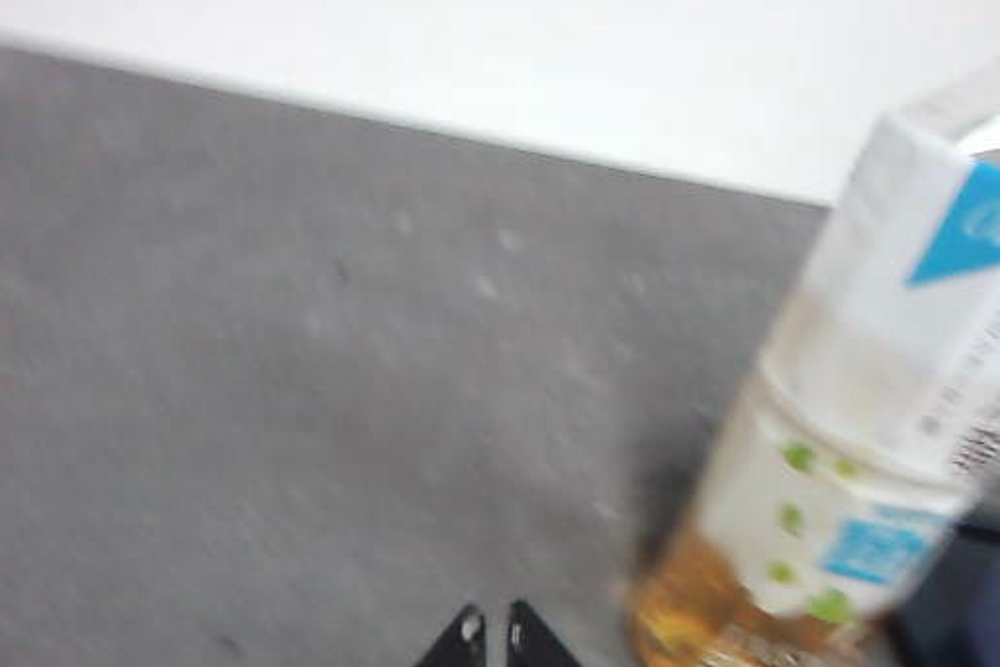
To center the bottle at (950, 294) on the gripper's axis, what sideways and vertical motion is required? right by 94 mm; up by 30 mm
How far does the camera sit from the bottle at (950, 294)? 187 mm
